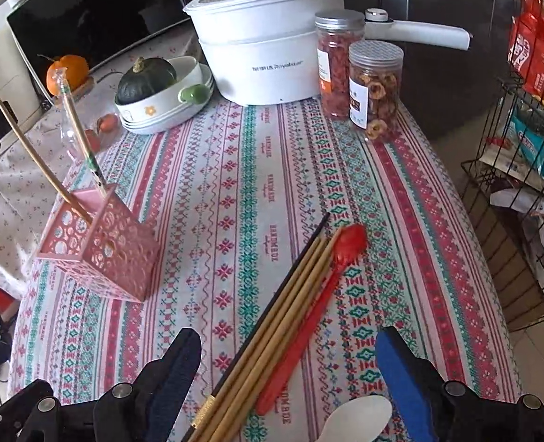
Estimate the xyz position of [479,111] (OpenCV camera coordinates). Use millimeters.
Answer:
(692, -404, 753)

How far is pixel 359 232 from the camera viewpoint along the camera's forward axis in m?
0.258

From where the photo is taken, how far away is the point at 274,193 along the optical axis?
314 mm

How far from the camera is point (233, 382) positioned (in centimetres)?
19.8

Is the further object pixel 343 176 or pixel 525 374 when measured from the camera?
pixel 525 374

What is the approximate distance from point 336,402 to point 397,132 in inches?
12.70

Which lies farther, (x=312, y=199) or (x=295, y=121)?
(x=295, y=121)

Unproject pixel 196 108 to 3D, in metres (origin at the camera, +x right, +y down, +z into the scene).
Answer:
(-0.120, -0.179, 0.422)

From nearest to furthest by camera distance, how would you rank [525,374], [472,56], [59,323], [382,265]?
[382,265] → [59,323] → [525,374] → [472,56]

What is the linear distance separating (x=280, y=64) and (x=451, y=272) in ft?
1.030

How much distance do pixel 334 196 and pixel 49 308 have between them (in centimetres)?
38.3

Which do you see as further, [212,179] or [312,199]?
[212,179]

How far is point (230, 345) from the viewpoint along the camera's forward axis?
0.224 metres

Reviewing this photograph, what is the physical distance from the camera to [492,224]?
37.1 centimetres

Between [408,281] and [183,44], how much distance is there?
2.178 feet

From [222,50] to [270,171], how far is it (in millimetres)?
188

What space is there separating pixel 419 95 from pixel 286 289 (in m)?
0.579

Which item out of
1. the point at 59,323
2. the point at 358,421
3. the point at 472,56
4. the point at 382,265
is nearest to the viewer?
the point at 358,421

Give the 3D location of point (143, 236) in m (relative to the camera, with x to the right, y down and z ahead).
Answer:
(-0.130, 0.013, 0.272)

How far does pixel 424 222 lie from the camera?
253mm

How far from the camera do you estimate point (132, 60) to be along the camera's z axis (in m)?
0.528

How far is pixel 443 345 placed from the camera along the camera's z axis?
183 mm

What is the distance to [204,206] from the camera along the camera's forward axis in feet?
1.062
